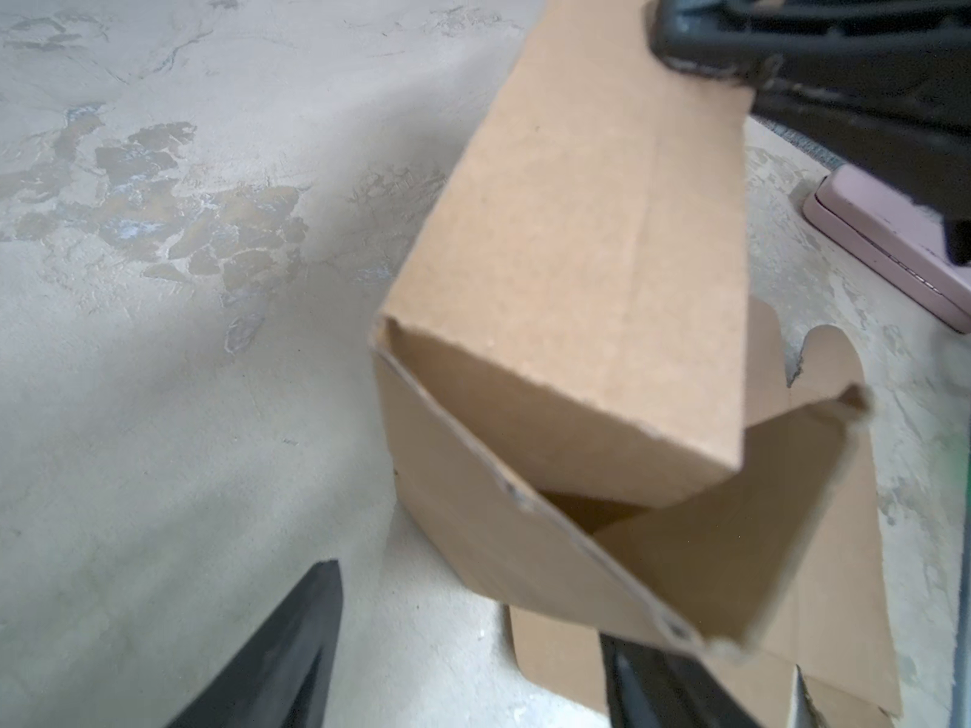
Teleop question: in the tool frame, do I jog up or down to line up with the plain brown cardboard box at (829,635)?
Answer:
down
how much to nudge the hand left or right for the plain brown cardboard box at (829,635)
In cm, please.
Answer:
right by 17.6
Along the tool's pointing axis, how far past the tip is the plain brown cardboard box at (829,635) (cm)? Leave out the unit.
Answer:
5.6
